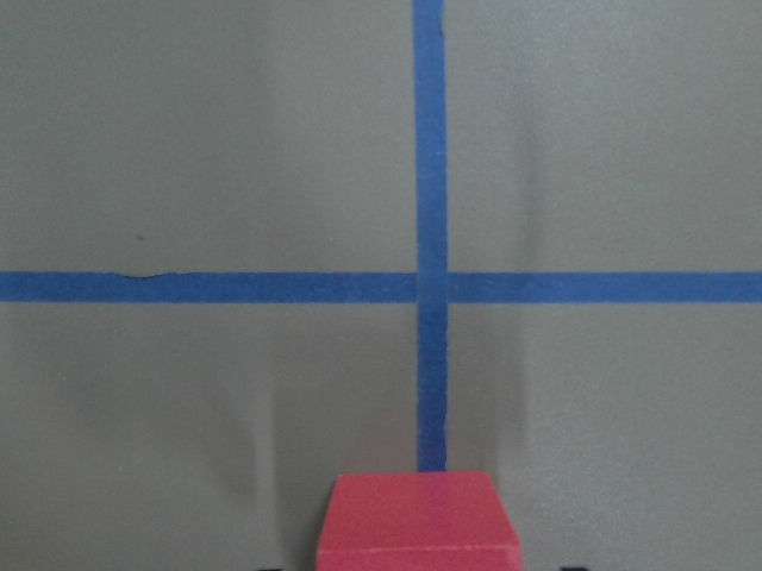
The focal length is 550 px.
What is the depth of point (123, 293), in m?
0.183
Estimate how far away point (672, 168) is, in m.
0.178
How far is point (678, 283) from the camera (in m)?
0.180
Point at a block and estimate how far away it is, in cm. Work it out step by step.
Location: (426, 520)
Edge pixels: (325, 521), (508, 521)
Apparent size = 508 − 325 = 183 px
Actual size ≈ 4.9 cm
Depth = focal length × actual size ÷ apparent size = 550 × 4.9 ÷ 183 = 14.7 cm
